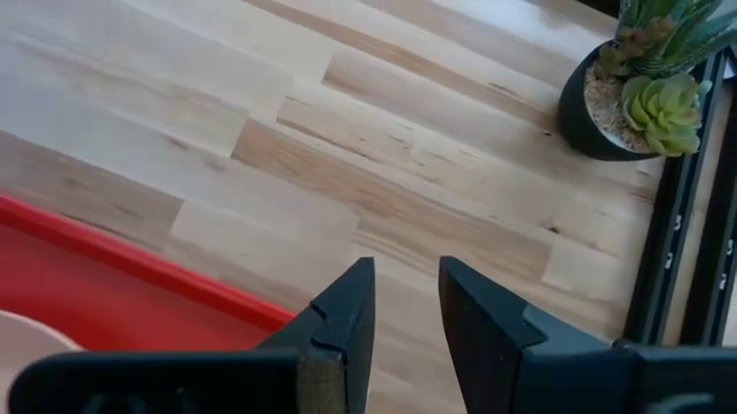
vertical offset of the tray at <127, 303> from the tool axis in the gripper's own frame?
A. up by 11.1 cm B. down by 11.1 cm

B

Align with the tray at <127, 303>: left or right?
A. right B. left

B

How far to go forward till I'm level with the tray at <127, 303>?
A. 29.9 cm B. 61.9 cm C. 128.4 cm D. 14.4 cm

D

